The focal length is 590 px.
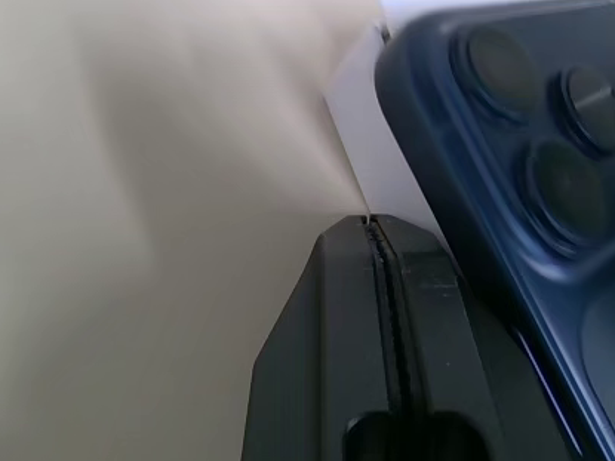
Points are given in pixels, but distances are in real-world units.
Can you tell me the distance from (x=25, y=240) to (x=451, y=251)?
0.201 ft

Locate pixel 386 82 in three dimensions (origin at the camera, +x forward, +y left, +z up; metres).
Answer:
(0.086, -0.012, 0.022)

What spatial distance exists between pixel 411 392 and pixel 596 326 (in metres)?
0.034

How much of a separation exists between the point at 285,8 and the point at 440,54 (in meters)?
0.049

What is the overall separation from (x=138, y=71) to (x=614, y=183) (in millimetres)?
81

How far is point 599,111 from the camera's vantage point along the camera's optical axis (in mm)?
93

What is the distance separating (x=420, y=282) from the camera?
72mm

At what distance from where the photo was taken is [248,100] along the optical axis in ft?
0.354

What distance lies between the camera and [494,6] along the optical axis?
95 millimetres

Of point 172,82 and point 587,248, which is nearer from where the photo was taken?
point 587,248

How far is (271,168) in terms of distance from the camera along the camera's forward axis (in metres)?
0.105

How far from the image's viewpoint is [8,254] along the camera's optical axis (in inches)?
3.27

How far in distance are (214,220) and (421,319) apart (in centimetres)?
4.3

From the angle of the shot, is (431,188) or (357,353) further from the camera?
(431,188)

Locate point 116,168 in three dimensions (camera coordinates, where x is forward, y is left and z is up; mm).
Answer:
(93, 31, 10)

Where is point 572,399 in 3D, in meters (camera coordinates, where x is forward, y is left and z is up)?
(0.074, -0.033, -0.021)

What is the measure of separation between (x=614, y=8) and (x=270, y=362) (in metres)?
0.100

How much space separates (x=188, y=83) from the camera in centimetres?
10.4

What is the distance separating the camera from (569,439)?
7.4 centimetres

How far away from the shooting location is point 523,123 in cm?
8.5
